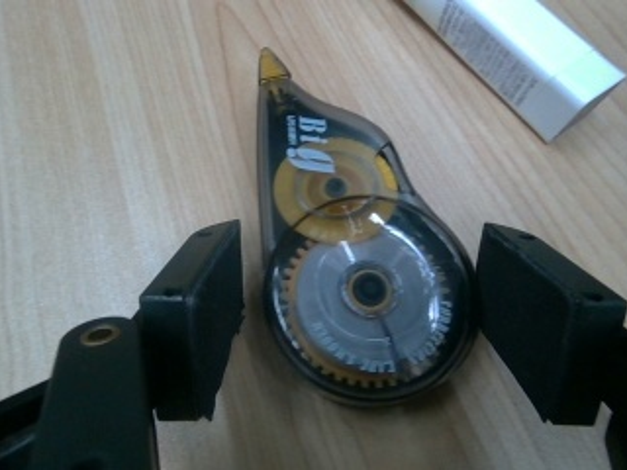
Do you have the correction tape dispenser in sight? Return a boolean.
true
